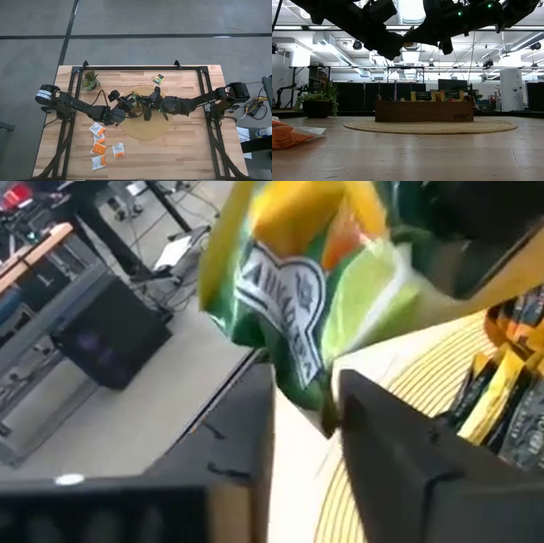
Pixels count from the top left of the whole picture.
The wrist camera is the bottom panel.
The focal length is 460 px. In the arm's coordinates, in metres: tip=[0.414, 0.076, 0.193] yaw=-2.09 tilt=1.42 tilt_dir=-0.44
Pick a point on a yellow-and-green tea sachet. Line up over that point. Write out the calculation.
Yellow-and-green tea sachet: at (299, 262)
Going straight down, the gripper lands at: (311, 387)
Gap right in the image: about 0.013 m (as if seen from straight overhead; perspective puts the point's pixel left of the landing spot)
Gap up in the image: about -0.004 m
Image right, in the arm's axes = (cos(yaw), sin(yaw)) = (cos(-2.09), sin(-2.09)) = (-0.496, -0.868)
Image up, in the arm's axes = (-sin(yaw), cos(yaw)) = (0.868, -0.496)
Move = gap right * image right + gap up * image up = 0.013 * (-0.496, -0.868) + (-0.004) * (0.868, -0.496) = (-0.010, -0.009) m
New position = tip + move = (0.414, 0.076) + (-0.010, -0.009) = (0.404, 0.067) m
Distance to move = sqrt((-0.010)^2 + (-0.009)^2) = 0.013 m
Lined up before moving (within 0.02 m)? 0.013 < 0.02, so yes
